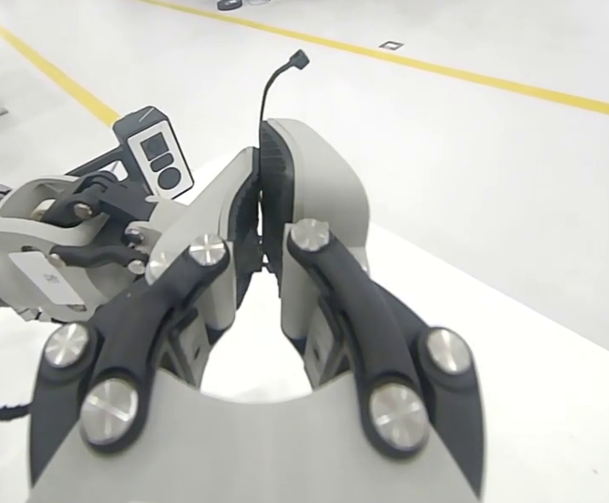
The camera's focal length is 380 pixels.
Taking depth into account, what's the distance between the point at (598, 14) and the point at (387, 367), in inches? The real-world distance between the point at (598, 14) and the point at (387, 367) is approximately 129.8 inches.
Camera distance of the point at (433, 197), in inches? From where the picture was taken, the point at (433, 197) is about 58.1 inches away.
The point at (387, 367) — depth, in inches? From the lens, the point at (387, 367) is about 2.9 inches away.
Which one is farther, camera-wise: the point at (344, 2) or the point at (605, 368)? Comparing how far the point at (344, 2) and the point at (605, 368) are from the camera, the farther is the point at (344, 2).
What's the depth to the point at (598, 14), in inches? From the look of it, the point at (598, 14) is 91.7 inches from the camera.
